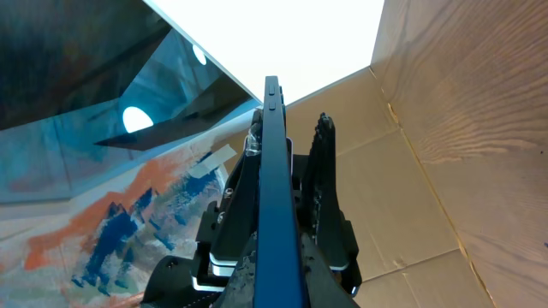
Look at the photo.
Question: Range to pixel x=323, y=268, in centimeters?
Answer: 7.2 centimeters

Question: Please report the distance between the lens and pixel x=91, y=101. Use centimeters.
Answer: 119.0 centimeters

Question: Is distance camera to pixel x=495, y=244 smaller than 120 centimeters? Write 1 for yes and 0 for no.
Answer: 1

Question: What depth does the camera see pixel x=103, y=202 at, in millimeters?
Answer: 1100 millimeters

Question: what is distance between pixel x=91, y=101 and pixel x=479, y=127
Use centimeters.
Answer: 135.2 centimeters

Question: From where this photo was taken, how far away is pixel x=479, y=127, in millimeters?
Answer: 427 millimeters

